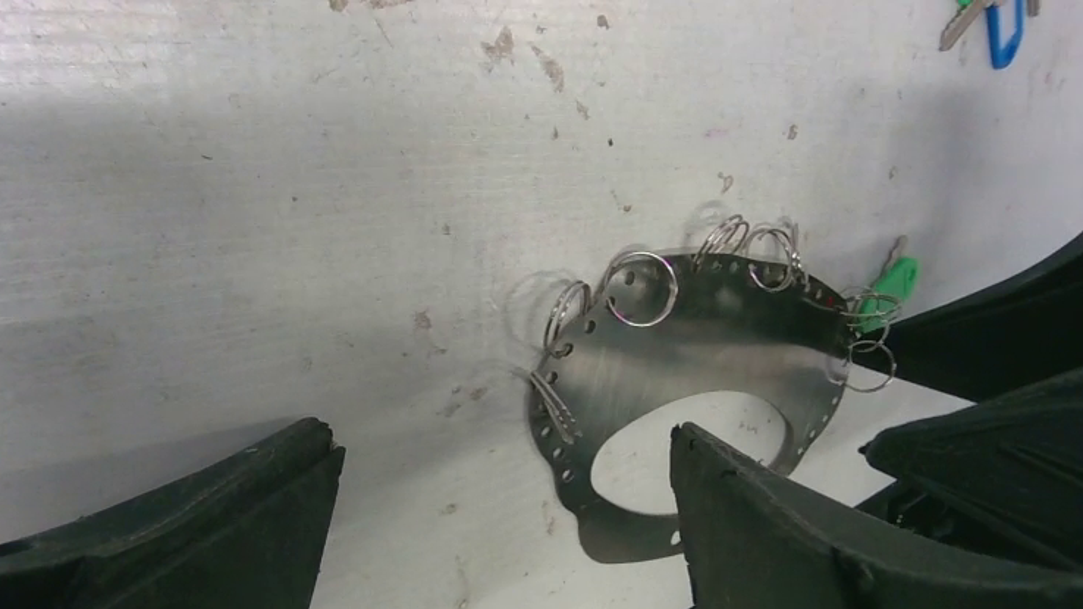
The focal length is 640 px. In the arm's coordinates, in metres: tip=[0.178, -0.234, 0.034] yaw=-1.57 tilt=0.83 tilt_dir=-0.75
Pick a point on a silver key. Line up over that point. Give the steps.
Silver key: at (953, 35)
Going straight down, the gripper lands at: (443, 398)
Error right in the picture ≈ 0.244 m
Error up in the picture ≈ 0.110 m
Picture right, in the arm's axes = (cos(yaw), sin(yaw)) = (cos(-1.57), sin(-1.57)) = (0.001, -1.000)
Picture up, in the arm's axes = (-sin(yaw), cos(yaw)) = (1.000, 0.001)
Move = error right * picture right + error up * picture up = 0.244 * (0.001, -1.000) + 0.110 * (1.000, 0.001) = (0.110, -0.244) m
Goal = tip + move = (0.178, -0.234) + (0.110, -0.244) = (0.288, -0.478) m
Distance to move = sqrt(0.110^2 + (-0.244)^2) = 0.268 m
Lined up before moving (within 0.02 m)? 0.268 >= 0.02, so no
